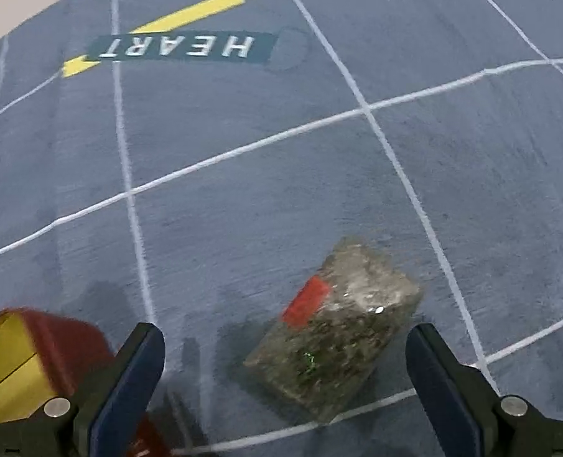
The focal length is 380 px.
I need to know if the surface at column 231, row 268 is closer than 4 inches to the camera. no
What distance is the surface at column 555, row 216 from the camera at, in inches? About 5.6 inches from the camera.
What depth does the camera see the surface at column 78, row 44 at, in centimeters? Its depth is about 23.8 centimeters.
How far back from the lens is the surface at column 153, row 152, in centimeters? Somewhere near 18.9 centimeters.
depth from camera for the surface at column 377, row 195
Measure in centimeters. Approximately 16.2 centimeters.
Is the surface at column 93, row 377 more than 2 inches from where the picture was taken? yes
